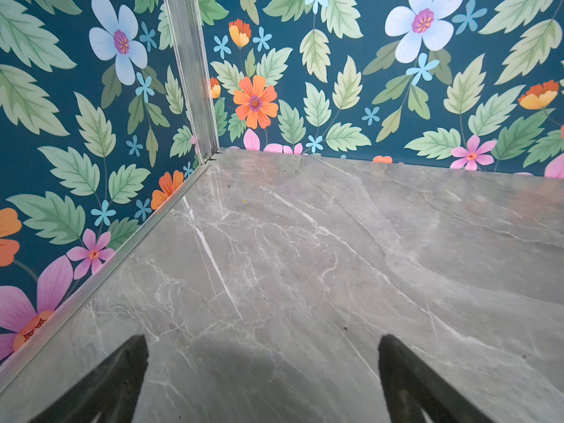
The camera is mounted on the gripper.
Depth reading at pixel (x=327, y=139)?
about 0.451 m
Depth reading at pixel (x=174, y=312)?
about 0.201 m
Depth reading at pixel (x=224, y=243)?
about 0.266 m
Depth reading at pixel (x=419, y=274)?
about 0.237 m
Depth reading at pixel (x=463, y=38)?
about 0.341 m
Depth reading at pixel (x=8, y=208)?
about 0.206 m
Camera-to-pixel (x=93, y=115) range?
about 0.276 m
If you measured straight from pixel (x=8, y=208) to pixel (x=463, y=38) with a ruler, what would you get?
about 0.565 m
